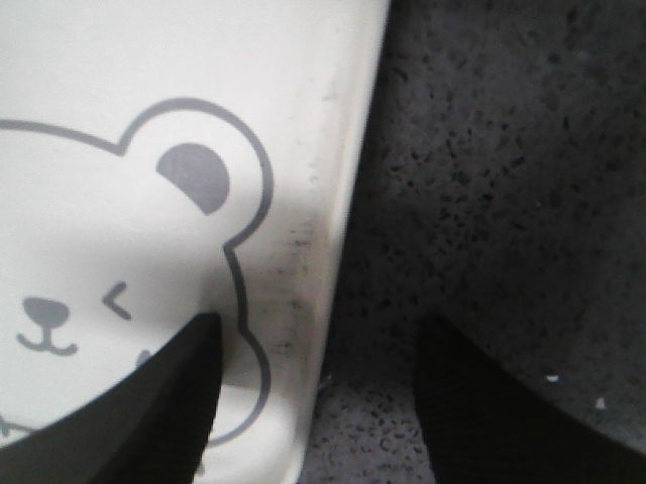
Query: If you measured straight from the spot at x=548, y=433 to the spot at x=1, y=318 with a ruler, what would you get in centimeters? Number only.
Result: 12.8
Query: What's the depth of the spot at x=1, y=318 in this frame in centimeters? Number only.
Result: 12.9
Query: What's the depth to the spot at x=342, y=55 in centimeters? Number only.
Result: 10.1
